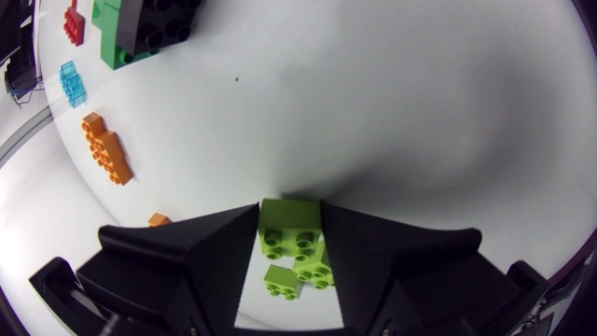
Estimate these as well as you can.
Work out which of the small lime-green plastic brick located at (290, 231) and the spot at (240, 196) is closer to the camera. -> Going with the small lime-green plastic brick located at (290, 231).
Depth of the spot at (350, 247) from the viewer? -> That's 6.0 centimetres.
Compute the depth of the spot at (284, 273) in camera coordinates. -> Maybe 17.1 centimetres.
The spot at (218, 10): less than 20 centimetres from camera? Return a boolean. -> true
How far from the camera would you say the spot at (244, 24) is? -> The spot at (244, 24) sits about 7.4 centimetres away.
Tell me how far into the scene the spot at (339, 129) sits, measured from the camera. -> Close to 8.6 centimetres.
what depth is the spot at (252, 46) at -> That's 7.9 centimetres.
